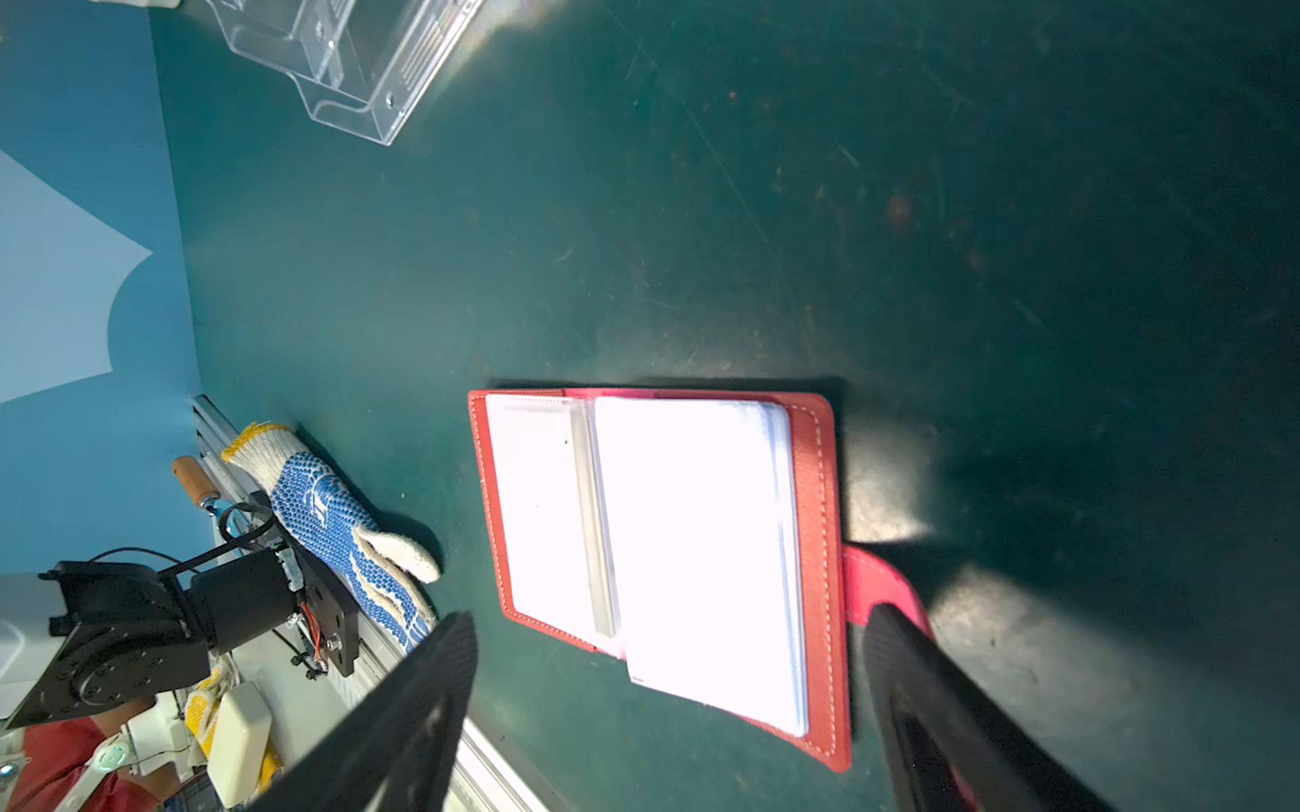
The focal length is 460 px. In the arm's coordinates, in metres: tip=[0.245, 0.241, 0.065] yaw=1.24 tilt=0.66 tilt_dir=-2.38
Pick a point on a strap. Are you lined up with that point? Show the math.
Strap: at (875, 584)
Spot straight below the gripper: (758, 553)
Offset right in the image ~ 0.030 m
Offset up in the image ~ -0.001 m
Image right, in the arm's axes = (cos(yaw), sin(yaw)) = (cos(1.24), sin(1.24)) = (0.325, 0.946)
Image up, in the arm's axes = (-sin(yaw), cos(yaw)) = (-0.946, 0.325)
Move = offset right * image right + offset up * image up = 0.030 * (0.325, 0.946) + (-0.001) * (-0.946, 0.325) = (0.011, 0.028) m
New position = tip + move = (0.245, 0.241) + (0.011, 0.028) = (0.256, 0.269) m
Length of the move = sqrt(0.011**2 + 0.028**2) = 0.030 m
Lined up (within 0.02 m)? 0.030 >= 0.02, so no
